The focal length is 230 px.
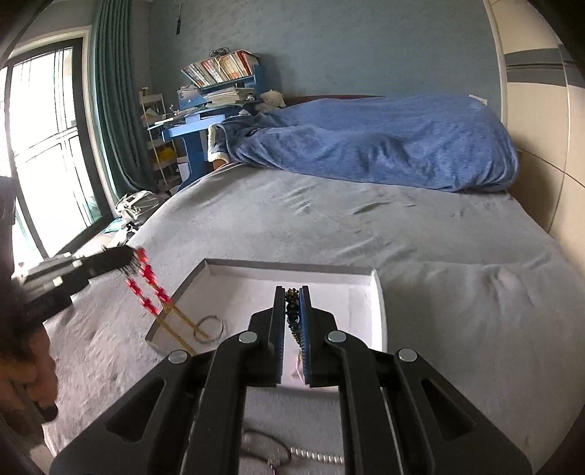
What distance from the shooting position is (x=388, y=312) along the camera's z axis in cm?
28.8

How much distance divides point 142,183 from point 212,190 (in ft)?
4.77

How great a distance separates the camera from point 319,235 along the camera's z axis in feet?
1.56

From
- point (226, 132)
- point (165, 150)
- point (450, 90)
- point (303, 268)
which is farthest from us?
point (165, 150)

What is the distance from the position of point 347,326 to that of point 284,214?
0.36 m

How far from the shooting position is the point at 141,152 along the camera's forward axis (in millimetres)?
1637

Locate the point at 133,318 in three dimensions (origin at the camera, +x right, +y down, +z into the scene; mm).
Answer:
(-272, 137, 306)

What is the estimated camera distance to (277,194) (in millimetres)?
703

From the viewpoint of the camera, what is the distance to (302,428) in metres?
0.17

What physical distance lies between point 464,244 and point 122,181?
219.6cm

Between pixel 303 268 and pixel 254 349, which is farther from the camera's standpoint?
pixel 303 268

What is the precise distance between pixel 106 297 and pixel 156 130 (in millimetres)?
1994

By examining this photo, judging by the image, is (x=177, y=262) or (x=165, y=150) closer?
(x=177, y=262)

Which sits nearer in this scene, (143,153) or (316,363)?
(316,363)

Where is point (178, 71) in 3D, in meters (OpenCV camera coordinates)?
(-1.027, -1.562, 1.464)

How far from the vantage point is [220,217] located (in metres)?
0.60

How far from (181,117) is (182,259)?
1.34 meters

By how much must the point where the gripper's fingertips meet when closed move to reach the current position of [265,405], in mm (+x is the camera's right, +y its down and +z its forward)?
(-27, 144, 67)

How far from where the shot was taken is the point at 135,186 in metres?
1.59

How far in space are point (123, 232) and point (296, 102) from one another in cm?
153.9

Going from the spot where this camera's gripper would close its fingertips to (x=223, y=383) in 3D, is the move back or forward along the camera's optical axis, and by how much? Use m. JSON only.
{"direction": "back", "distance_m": 0.074}

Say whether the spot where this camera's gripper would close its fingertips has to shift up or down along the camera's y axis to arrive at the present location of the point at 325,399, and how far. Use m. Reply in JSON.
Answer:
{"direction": "down", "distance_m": 0.133}

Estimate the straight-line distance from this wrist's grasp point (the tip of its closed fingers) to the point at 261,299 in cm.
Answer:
21.7

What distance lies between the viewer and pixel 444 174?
649mm

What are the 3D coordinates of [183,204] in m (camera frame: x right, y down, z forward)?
(-0.337, -0.111, 0.654)

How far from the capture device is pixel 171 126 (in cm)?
138.6

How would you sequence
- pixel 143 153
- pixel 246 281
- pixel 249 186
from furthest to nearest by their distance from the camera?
pixel 143 153 → pixel 249 186 → pixel 246 281
